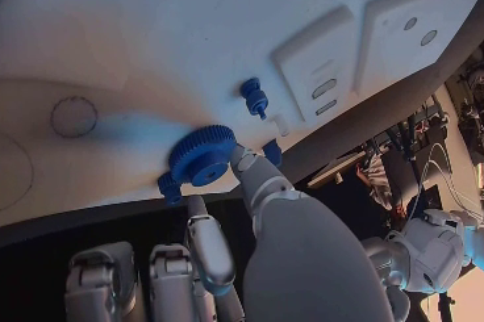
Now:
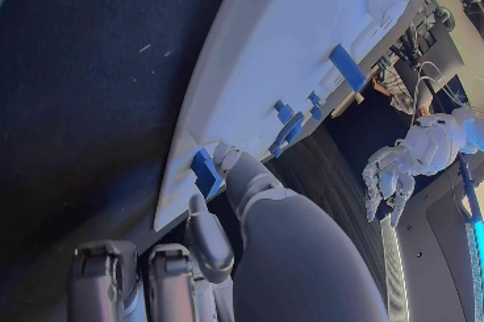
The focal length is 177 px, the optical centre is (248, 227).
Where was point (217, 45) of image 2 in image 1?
out of view
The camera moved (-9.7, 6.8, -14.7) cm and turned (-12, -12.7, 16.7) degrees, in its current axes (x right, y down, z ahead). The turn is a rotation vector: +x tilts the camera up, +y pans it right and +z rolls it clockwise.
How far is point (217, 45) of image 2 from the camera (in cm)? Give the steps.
Match in image 1: out of view, so can't triangulate
Estimated depth ~ 6.1 cm
